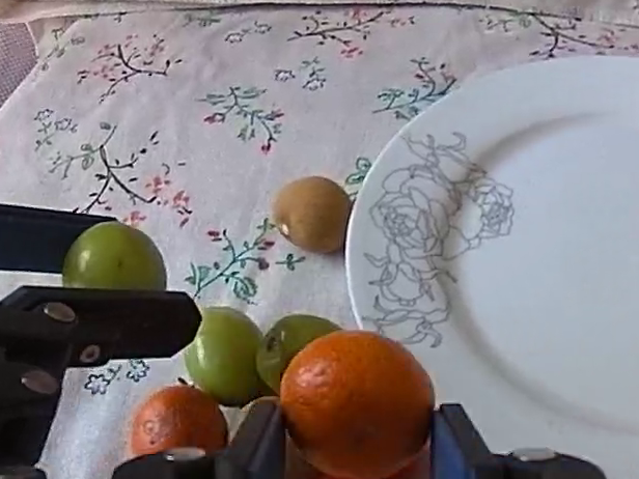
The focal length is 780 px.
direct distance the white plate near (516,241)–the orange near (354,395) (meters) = 0.148
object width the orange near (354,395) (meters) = 0.027
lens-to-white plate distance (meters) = 0.272
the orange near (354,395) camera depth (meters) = 0.139
